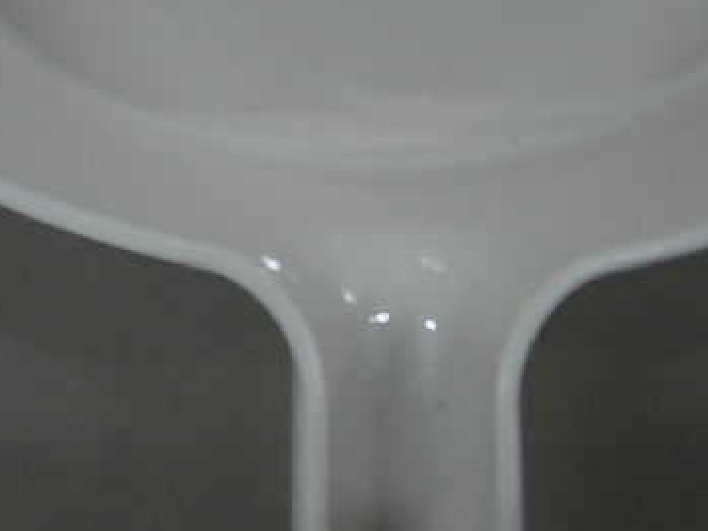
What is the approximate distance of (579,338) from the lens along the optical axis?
0.202 m

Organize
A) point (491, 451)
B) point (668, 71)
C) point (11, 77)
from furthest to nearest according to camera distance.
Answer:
1. point (668, 71)
2. point (11, 77)
3. point (491, 451)

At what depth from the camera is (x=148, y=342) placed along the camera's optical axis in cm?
19.3

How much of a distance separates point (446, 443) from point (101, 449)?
0.083 meters

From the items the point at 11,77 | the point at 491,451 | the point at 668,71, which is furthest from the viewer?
the point at 668,71

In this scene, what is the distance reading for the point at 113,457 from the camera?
19.8 centimetres

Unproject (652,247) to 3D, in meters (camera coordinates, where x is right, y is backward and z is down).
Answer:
(0.047, -0.148, -0.003)

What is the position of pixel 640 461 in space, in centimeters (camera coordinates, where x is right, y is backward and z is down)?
(6.1, -20.7, 4.2)

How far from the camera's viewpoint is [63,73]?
180mm

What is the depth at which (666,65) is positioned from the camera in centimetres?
19.3

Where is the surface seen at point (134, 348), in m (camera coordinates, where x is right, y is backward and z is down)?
(-0.045, -0.194, 0.017)

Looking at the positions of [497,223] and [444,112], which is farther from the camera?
[444,112]

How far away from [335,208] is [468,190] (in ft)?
0.087

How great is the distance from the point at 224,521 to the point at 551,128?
0.106m

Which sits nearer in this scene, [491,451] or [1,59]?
[491,451]

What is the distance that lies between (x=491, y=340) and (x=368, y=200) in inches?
1.39

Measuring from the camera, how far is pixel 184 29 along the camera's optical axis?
184mm

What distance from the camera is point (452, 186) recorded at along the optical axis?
0.176 m

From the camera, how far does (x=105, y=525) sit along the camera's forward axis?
0.658 ft

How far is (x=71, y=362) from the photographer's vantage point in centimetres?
19.4

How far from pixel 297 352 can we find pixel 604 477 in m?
0.092

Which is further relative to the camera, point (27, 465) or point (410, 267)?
point (27, 465)

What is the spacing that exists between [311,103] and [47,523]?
104 mm
